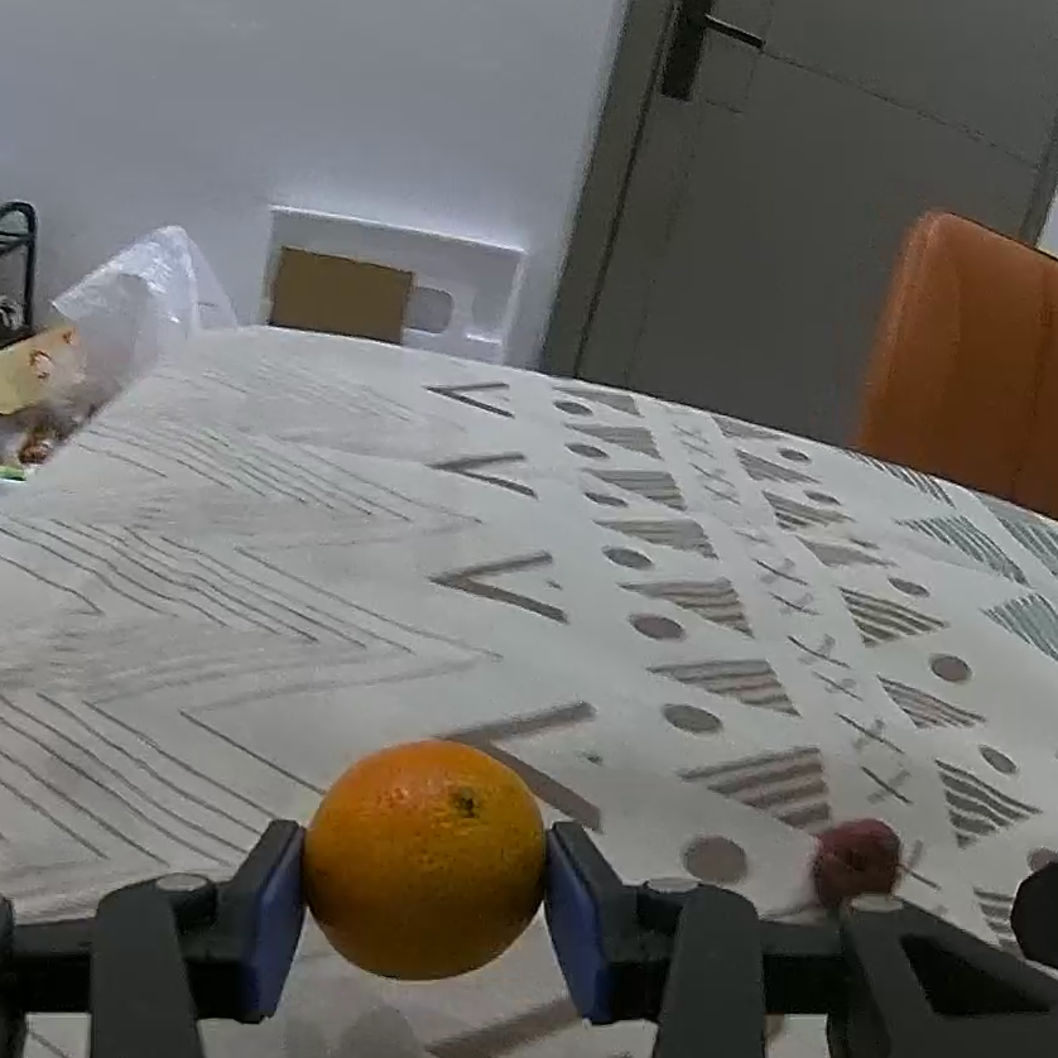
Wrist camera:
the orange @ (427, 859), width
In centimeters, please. 3.6
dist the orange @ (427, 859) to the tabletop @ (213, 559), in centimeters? 18.2
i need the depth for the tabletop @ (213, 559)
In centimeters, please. 29.1
